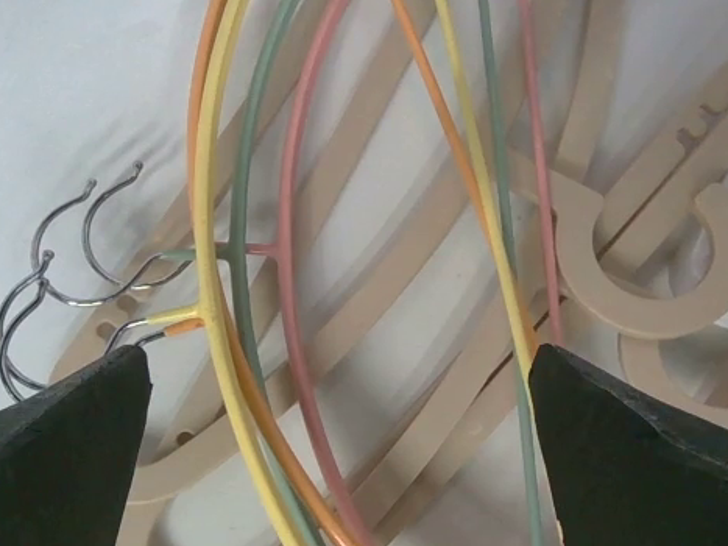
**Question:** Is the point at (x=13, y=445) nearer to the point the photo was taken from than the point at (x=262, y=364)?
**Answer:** Yes.

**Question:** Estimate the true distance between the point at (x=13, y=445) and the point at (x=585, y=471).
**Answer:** Around 3.6in.

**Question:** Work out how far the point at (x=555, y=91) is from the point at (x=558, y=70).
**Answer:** Around 0.4in.

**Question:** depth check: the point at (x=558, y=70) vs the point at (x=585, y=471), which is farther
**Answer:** The point at (x=558, y=70).

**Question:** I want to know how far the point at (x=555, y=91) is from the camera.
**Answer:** Around 12.7in.

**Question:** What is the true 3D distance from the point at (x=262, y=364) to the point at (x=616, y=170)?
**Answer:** Around 7.3in.

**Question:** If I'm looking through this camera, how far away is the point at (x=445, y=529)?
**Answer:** Around 11.4in.

